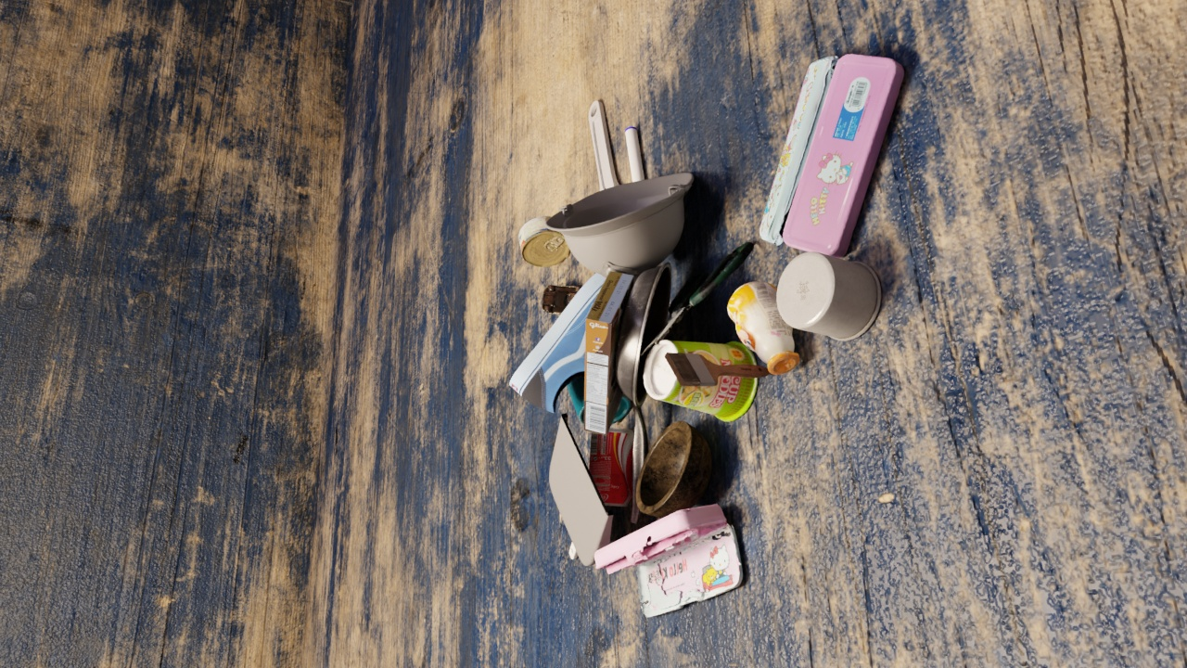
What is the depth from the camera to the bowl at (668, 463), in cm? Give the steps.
Edge pixels: (673, 422), (673, 512)
Physical size parallel to the image plane: about 11.0 cm
Size in pixels = 512 - 422 = 90 px
Focal length: about 850 px
Distance = focal length * physical size / size in pixels = 850 * 11.0 / 90 = 103.9 cm
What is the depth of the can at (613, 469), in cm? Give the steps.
Edge pixels: (610, 432), (610, 506)
Physical size parallel to the image plane: about 10.4 cm
Size in pixels = 506 - 432 = 74 px
Distance = focal length * physical size / size in pixels = 850 * 10.4 / 74 = 119.5 cm
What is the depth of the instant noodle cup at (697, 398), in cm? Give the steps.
Edge pixels: (643, 380), (758, 380)
Physical size parallel to the image plane: about 13.6 cm
Size in pixels = 758 - 643 = 115 px
Distance = focal length * physical size / size in pixels = 850 * 13.6 / 115 = 100.5 cm
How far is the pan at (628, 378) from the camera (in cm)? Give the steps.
Edge pixels: (666, 264), (629, 522)
Physical size parallel to the image plane: about 33.8 cm
Size in pixels = sqrt((666 - 629)^2 + (522 - 264)^2) = 261 px
Distance = focal length * physical size / size in pixels = 850 * 33.8 / 261 = 110.1 cm
